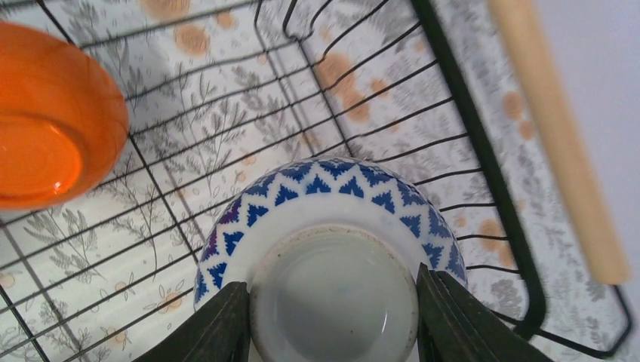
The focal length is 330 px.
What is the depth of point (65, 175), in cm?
18.4
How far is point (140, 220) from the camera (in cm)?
27.0
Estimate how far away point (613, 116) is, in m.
0.377
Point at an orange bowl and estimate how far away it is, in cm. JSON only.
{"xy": [63, 105], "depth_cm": 17.7}
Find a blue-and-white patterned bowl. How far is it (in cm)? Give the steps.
Position in the image: (321, 192)
Endpoints: (209, 237), (441, 217)
Apparent span = √((441 - 209)² + (237 - 217)²) = 233 px
True span ≈ 8.3 cm
Depth = focal length × true span / apparent span = 330 × 8.3 / 233 = 11.8 cm
